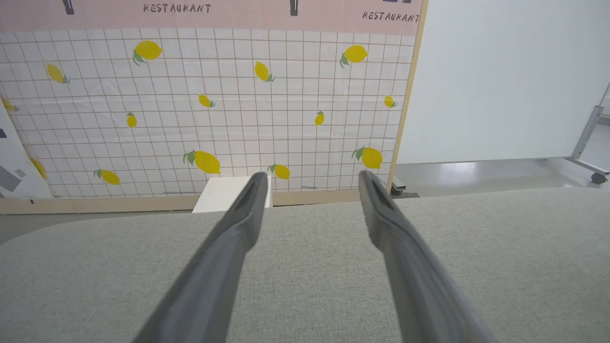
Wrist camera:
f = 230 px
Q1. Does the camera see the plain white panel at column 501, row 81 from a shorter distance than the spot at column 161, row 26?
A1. Nope.

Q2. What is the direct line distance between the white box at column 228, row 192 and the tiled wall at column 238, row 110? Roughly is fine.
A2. 27 centimetres or so.

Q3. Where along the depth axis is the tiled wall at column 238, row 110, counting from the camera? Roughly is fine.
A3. 75 centimetres, roughly.

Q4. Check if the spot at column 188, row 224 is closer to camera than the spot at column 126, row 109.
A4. Yep.

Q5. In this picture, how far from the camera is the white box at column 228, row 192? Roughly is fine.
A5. Somewhere near 77 centimetres.

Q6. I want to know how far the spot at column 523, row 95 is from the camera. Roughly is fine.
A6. I'd estimate 103 centimetres.

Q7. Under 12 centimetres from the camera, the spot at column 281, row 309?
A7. Nope.

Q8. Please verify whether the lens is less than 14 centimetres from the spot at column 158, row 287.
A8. Nope.

